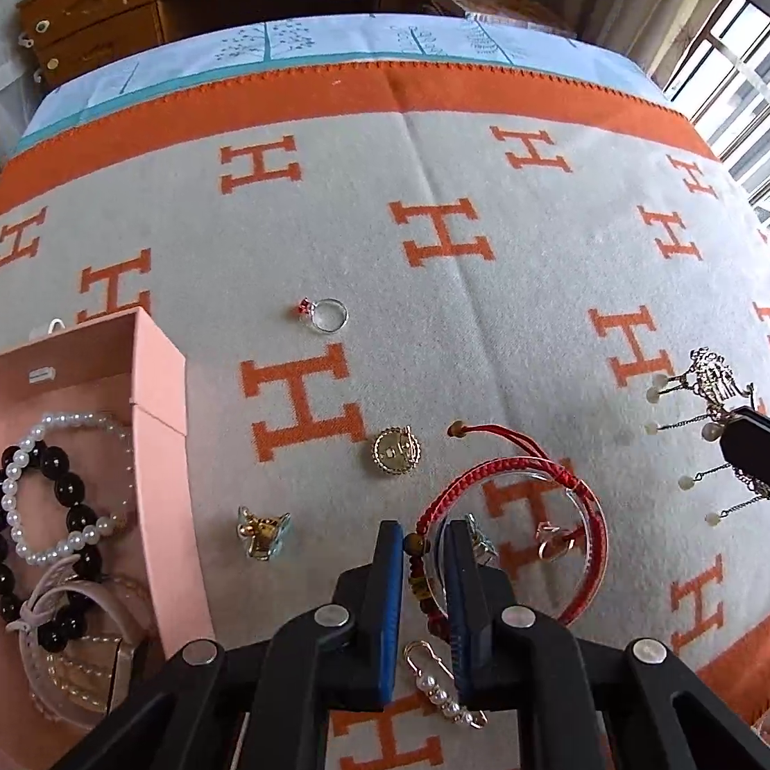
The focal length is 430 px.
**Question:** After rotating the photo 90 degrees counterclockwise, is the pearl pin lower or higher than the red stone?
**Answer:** higher

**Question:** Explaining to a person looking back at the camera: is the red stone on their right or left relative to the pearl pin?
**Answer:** right

